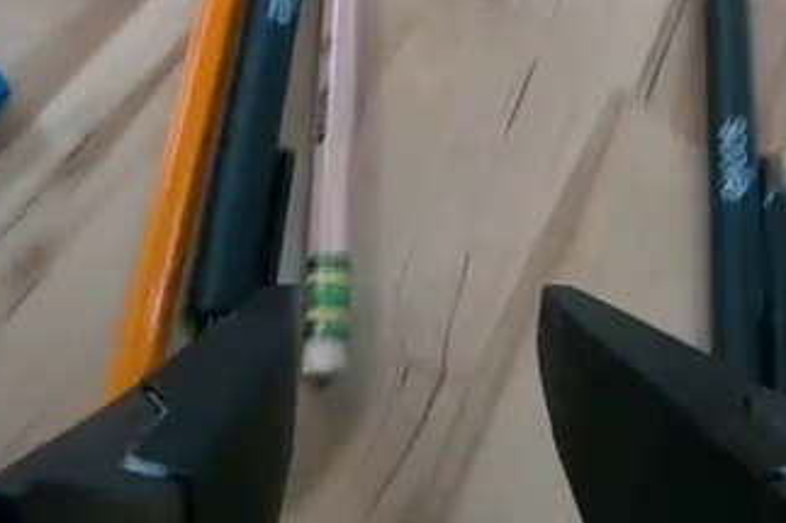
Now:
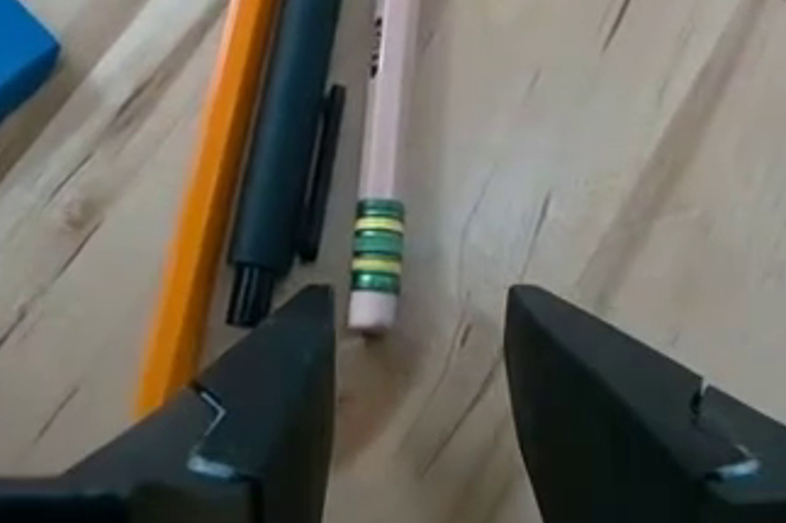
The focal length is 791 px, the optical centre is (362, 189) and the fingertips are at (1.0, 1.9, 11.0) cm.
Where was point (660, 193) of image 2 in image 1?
[557, 253]
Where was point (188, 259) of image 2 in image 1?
[151, 303]
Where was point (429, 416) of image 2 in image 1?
[373, 456]
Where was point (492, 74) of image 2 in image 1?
[419, 146]
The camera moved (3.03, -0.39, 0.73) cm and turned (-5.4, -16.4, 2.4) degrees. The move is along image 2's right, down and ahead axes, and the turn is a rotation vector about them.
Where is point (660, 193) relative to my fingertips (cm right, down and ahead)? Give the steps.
Match in image 1: (557, 253)
Lens distortion: small
Without the rotation = (557, 253) rotated by (5.4, 16.4, -2.4) degrees = (824, 167)
Disparity in x = 824 - 660 = 164 px
Pixels from centre = 824 - 362 = 462 px
Depth = (focal length × move right - pixels from centre × move ahead) / disparity = (791 × 3.03 - 462 × 0.73) / 164 = (2396.73 - 337.26) / 164 = 2059.47 / 164 = 12.6 cm
Right of the camera = (x - centre x) × depth / focal length = (660 - 362) × 12.6 / 791 = 4.7 cm
Down from the camera = (y - centre y) × depth / focal length = (193 - 189) × 12.6 / 791 = 0.1 cm
From the fingertips = (right, down, depth) - fingertips = (4.7, 0.1, 12.6) - (1.0, 1.9, 11.0) = (3.7, -1.8, 1.6) cm
If I closed now, would that point be between the fingertips? no
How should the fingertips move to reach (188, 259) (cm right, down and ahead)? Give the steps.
Match in image 1: (151, 303)
Lens distortion: small
Without the rotation = (151, 303) rotated by (5.4, 16.4, -2.4) degrees = (386, 228)
Disparity in x = 386 - 188 = 198 px
Pixels from centre = 386 - 362 = 24 px
Depth = (focal length × move right - pixels from centre × move ahead) / disparity = (791 × 3.03 - 24 × 0.73) / 198 = (2396.73 - 17.52) / 198 = 2379.21 / 198 = 12.0 cm
Right of the camera = (x - centre x) × depth / focal length = (188 - 362) × 12.0 / 791 = -2.6 cm
Down from the camera = (y - centre y) × depth / focal length = (259 - 189) × 12.0 / 791 = 1.1 cm
From the fingertips = (right, down, depth) - fingertips = (-2.6, 1.1, 12.0) - (1.0, 1.9, 11.0) = (-3.6, -0.8, 1.0) cm
If I closed now, would that point be between the fingertips? maybe
